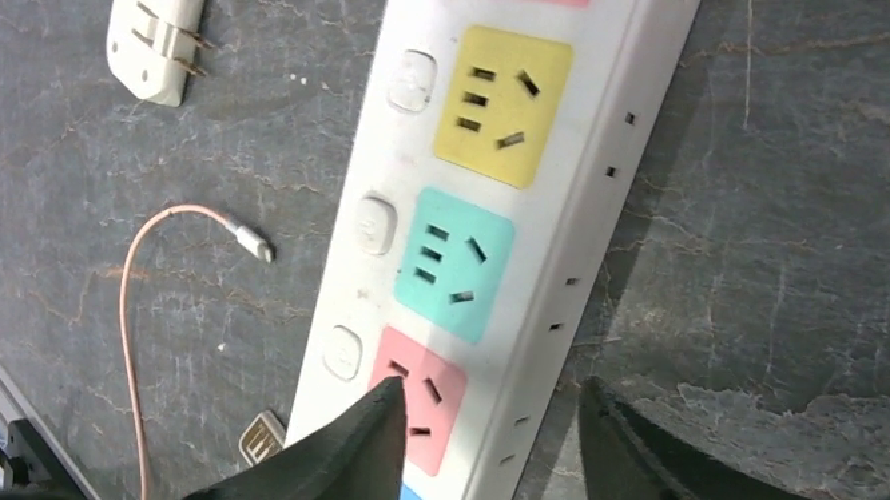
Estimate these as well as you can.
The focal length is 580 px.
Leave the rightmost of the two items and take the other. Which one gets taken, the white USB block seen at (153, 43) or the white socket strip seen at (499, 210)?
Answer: the white USB block
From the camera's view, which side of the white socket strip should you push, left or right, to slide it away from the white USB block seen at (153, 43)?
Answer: left
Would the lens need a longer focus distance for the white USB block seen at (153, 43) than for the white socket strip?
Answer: yes
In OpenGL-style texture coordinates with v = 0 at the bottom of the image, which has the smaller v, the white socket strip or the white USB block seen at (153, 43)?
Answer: the white socket strip
